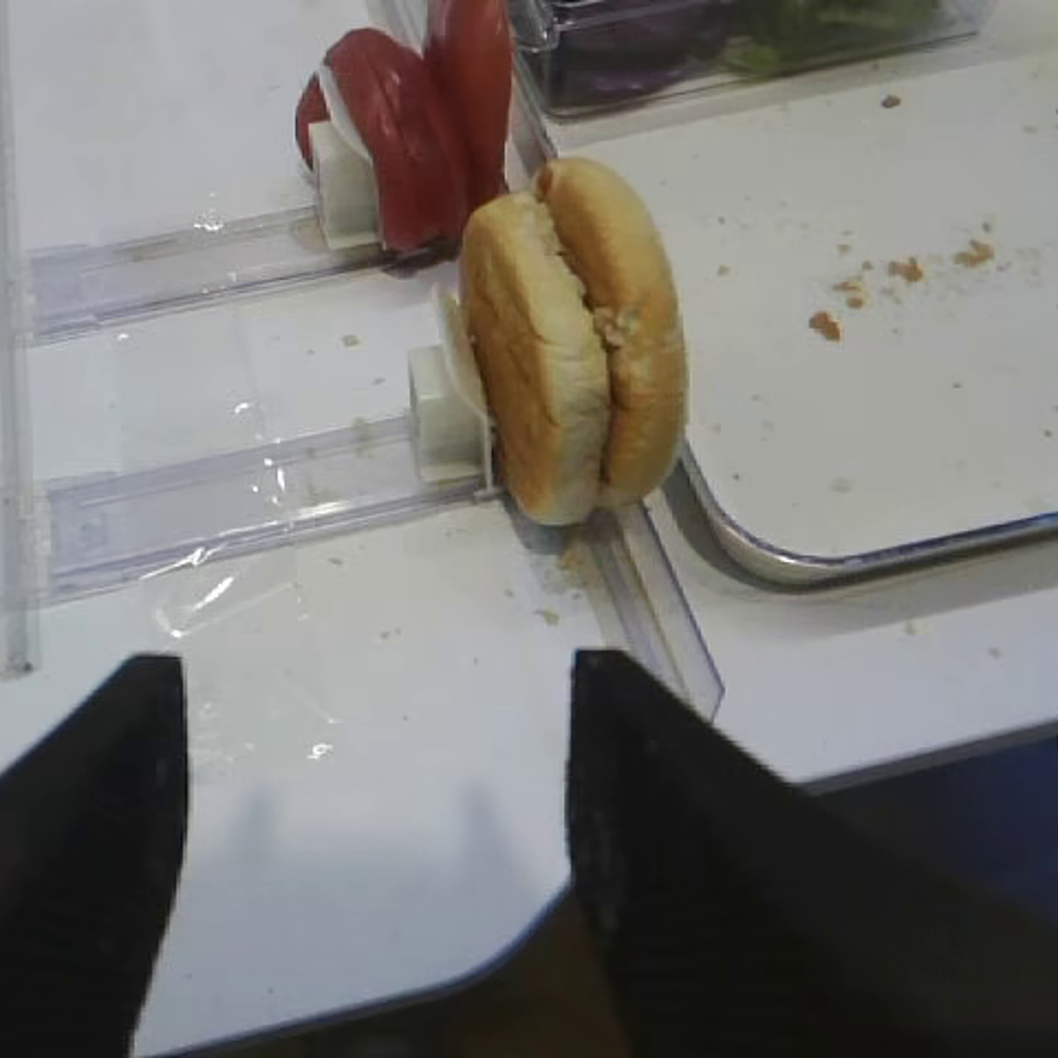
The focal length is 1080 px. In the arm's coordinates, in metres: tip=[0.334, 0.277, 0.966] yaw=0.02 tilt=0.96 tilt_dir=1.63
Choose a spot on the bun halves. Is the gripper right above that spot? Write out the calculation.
Bun halves: at (571, 340)
Spot straight below the gripper: (405, 977)
Error right in the image ≈ 0.042 m
Error up in the image ≈ 0.121 m
Image right, in the arm's axes = (cos(yaw), sin(yaw)) = (cos(0.02), sin(0.02)) = (1.000, 0.020)
Image up, in the arm's axes = (-sin(yaw), cos(yaw)) = (-0.020, 1.000)
Move = error right × image right + error up × image up = 0.042 × (1.000, 0.020) + 0.121 × (-0.020, 1.000) = (0.040, 0.122) m
Target = tip + move = (0.334, 0.277) + (0.040, 0.122) = (0.374, 0.399) m
Length of the move = √(0.040² + 0.122²) = 0.128 m
Lined up (within 0.02 m)? 0.128 ≥ 0.02, so no
